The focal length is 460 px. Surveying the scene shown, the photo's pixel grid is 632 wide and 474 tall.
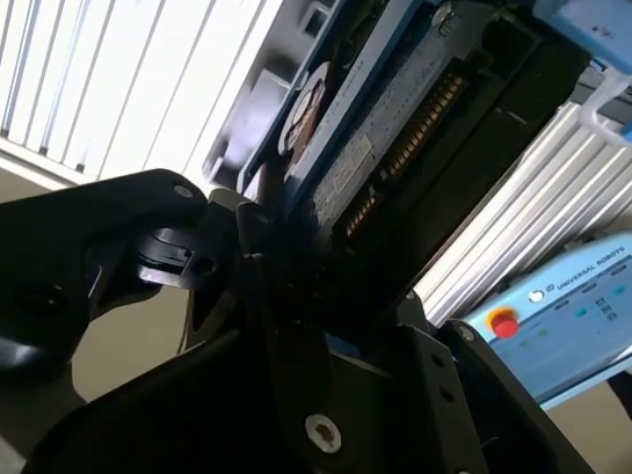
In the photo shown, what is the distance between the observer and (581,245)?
0.530 metres

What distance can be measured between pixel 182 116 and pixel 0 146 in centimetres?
20.3

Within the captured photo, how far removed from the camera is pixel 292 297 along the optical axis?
93 millimetres

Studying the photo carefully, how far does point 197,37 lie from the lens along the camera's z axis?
418mm

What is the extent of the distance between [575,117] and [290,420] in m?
0.500

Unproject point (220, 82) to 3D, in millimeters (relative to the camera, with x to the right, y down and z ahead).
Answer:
(-93, -150, 440)

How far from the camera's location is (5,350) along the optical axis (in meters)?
0.060

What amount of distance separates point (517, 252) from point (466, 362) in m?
0.485

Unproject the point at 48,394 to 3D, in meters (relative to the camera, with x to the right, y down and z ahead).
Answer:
(-0.038, 0.023, 0.064)

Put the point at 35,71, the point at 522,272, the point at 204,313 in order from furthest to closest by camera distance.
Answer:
the point at 522,272, the point at 35,71, the point at 204,313

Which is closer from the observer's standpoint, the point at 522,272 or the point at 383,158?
the point at 383,158

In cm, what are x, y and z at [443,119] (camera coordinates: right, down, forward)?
(2.6, -2.4, 9.5)

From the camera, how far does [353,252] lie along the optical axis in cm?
10.7

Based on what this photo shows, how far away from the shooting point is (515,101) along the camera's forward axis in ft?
0.290

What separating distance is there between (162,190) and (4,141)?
1.561 ft

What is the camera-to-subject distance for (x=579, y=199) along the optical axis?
1.700 ft

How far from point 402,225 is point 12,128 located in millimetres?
502

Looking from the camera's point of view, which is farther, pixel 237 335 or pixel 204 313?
pixel 204 313

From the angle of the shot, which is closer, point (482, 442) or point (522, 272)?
point (482, 442)

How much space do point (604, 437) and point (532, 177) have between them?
225.5 centimetres

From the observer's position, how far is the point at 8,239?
2.86 inches

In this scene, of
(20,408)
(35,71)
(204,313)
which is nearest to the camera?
(20,408)

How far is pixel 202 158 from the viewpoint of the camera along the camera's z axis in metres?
0.482
